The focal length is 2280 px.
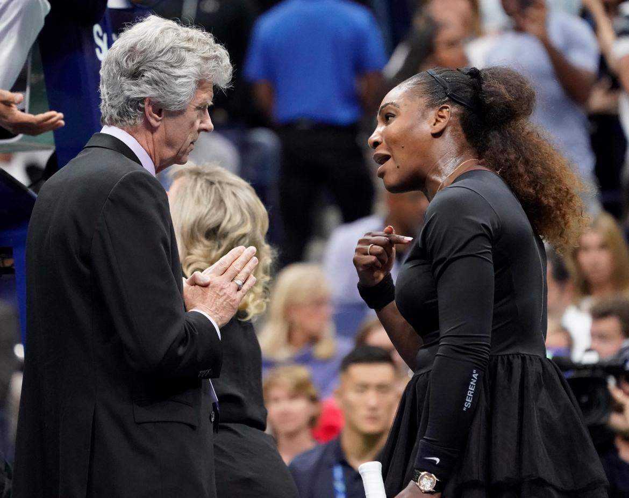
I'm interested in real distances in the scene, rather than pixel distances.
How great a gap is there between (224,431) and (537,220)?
1.24 m

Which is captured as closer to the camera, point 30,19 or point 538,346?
point 538,346

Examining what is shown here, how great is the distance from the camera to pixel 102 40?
7480mm

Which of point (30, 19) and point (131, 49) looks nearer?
point (131, 49)

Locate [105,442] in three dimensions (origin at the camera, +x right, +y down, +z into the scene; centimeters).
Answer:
(-49, 45, 533)

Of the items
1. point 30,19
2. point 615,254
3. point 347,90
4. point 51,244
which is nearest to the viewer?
point 51,244

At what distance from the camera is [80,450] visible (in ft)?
17.6

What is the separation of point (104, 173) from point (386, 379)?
15.1 feet

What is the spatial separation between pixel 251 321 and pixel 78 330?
177cm

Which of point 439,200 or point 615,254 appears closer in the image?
point 439,200

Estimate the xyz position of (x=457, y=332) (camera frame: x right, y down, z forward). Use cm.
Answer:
(34, 20, 543)

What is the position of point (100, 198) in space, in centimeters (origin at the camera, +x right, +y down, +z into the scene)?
(-50, -12, 536)

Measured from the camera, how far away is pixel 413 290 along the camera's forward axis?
582 cm

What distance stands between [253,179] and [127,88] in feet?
34.9

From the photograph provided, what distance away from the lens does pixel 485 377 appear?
5.64 m

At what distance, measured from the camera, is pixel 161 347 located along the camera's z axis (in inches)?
206

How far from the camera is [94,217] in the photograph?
534 centimetres

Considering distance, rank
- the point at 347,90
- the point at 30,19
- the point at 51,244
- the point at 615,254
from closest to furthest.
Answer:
the point at 51,244
the point at 30,19
the point at 615,254
the point at 347,90

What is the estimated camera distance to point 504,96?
6.13 meters

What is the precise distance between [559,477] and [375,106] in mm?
10292

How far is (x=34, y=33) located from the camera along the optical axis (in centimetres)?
691

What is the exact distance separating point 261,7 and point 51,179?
508 inches

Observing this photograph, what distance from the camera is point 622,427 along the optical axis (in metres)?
8.74
